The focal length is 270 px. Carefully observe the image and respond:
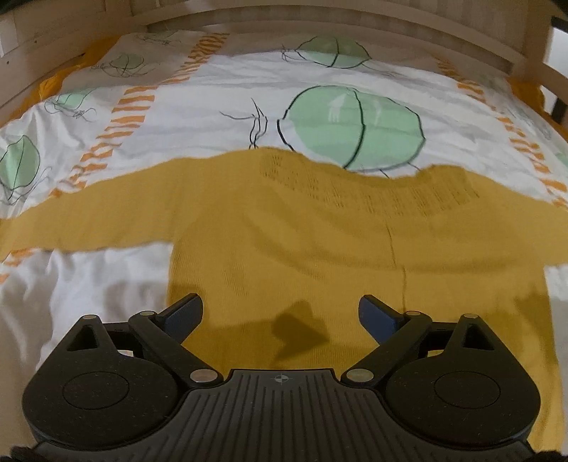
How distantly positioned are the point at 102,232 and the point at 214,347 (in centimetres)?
18.2

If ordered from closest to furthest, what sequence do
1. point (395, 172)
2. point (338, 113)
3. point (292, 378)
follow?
1. point (292, 378)
2. point (395, 172)
3. point (338, 113)

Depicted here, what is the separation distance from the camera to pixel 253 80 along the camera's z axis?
484 millimetres

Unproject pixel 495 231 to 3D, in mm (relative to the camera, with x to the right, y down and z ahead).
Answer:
(242, -6, 224)

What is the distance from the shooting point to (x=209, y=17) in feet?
2.554

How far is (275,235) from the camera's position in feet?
0.776

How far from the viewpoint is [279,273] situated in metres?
0.213

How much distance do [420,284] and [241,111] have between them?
0.378 m

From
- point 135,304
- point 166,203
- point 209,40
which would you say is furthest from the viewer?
point 209,40

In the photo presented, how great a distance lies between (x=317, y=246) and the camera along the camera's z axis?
228 millimetres

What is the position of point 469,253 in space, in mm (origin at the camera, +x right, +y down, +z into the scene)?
(186, 16, 211)

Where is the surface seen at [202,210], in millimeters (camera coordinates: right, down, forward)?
(-77, -27, 255)

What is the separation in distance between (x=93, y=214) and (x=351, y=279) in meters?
0.292

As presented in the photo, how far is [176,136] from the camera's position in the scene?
0.365m

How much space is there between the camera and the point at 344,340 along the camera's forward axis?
0.576 feet

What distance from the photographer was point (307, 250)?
226mm

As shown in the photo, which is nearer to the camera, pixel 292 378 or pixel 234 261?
pixel 292 378

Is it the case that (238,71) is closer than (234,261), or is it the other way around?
(234,261)

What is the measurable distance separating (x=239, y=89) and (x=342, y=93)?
7.14 inches

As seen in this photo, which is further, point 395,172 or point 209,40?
point 209,40

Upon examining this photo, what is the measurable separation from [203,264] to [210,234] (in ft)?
0.107

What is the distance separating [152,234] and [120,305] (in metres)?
0.078

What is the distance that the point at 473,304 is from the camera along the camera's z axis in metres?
0.180
